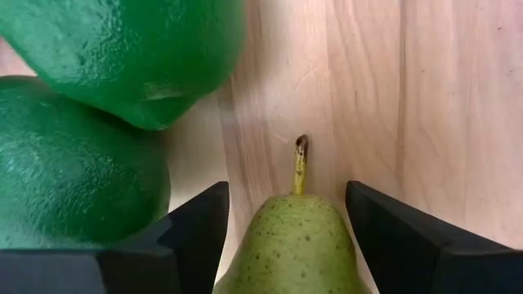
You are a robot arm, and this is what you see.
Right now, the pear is 3.7 cm from the gripper tips.
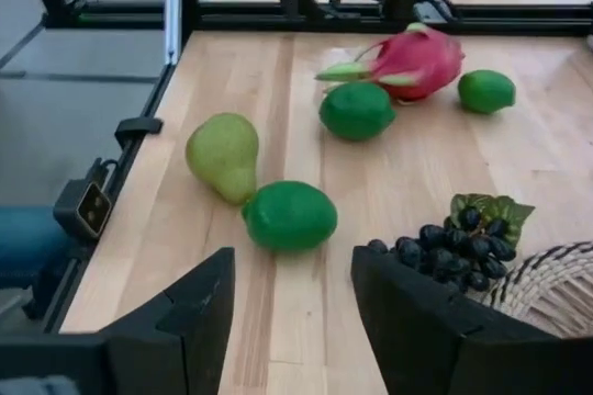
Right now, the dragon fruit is 40.6 cm from the gripper tips.
